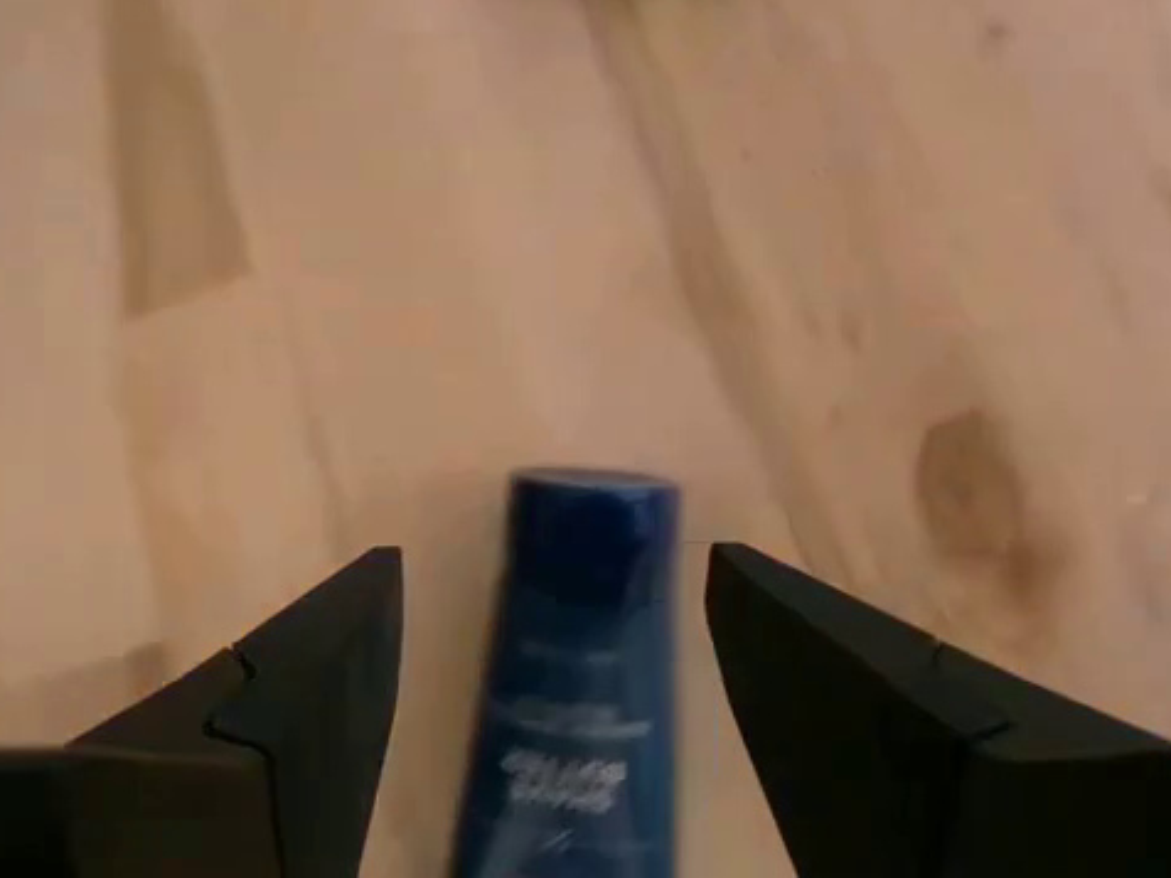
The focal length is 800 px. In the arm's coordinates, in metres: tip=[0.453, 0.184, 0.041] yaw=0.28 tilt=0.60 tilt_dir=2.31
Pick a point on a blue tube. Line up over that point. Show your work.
Blue tube: pixel (581, 662)
Going straight down, the gripper lands at: (589, 570)
Offset right in the picture: about -0.002 m
Offset up in the picture: about -0.014 m
Picture right, in the arm's axes = (cos(yaw), sin(yaw)) = (cos(0.28), sin(0.28)) = (0.961, 0.276)
Picture up, in the arm's axes = (-sin(yaw), cos(yaw)) = (-0.276, 0.961)
Move = offset right * picture right + offset up * picture up = -0.002 * (0.961, 0.276) + (-0.014) * (-0.276, 0.961) = (0.002, -0.014) m
New position = tip + move = (0.453, 0.184) + (0.002, -0.014) = (0.455, 0.170) m
Length of the move = sqrt(0.002^2 + (-0.014)^2) = 0.014 m
Lined up before the move (within 0.02 m)? 0.014 < 0.02, so yes
